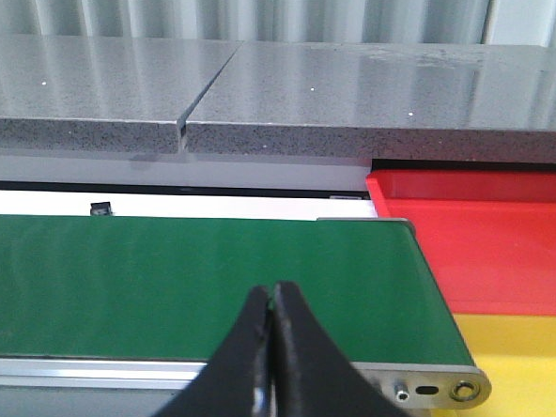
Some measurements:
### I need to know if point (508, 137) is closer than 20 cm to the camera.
no

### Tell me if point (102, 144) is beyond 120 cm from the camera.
no

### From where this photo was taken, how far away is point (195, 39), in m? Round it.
1.04 m

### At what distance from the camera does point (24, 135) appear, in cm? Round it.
52 cm

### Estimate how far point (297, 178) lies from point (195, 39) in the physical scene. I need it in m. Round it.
0.63 m

